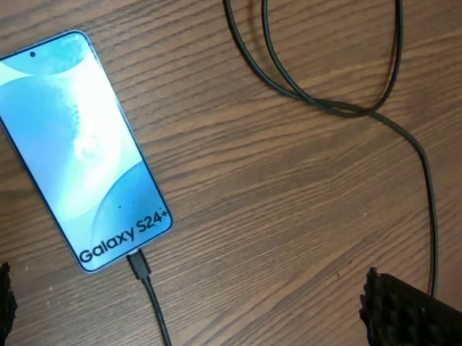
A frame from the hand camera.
The span of the phone from edge to edge is 0.073 m.
The distance between the lens and the phone is 0.245 m.
Lengthwise, the phone comes in at around 0.157 m.
